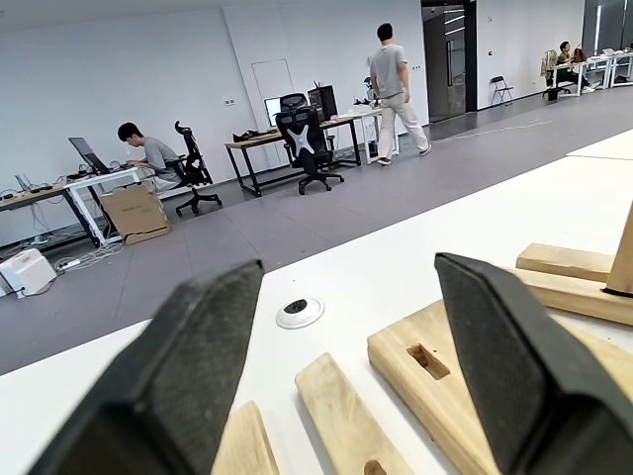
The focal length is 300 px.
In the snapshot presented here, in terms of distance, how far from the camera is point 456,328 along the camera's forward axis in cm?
8.4

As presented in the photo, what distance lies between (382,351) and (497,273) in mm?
200

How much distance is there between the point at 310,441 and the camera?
8.45 inches

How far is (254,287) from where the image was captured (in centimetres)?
9.1

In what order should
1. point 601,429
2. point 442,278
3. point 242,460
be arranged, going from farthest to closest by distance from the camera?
point 242,460, point 442,278, point 601,429

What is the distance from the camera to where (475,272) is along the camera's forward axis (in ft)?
0.236

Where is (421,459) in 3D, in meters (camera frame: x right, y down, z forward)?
(0.059, 0.131, 0.190)

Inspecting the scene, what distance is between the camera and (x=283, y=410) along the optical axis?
0.802 ft

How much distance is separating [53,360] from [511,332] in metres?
0.543

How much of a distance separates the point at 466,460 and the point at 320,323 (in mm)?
204

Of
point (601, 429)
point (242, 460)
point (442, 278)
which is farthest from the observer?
point (242, 460)

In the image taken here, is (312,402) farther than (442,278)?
Yes

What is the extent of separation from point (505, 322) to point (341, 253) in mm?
435

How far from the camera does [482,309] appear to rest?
68mm

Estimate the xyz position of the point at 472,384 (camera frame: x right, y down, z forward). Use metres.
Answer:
(0.036, 0.033, 0.076)

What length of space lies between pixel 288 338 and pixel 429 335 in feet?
0.517

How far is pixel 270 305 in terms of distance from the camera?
1.327 ft

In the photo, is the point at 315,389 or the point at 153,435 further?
the point at 315,389

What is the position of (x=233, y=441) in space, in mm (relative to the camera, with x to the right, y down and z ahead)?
(-68, 135, 215)

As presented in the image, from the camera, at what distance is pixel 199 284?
0.069m

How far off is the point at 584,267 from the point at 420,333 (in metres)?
0.181

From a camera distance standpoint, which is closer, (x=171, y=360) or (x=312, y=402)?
(x=171, y=360)

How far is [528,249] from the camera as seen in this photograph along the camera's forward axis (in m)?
0.341
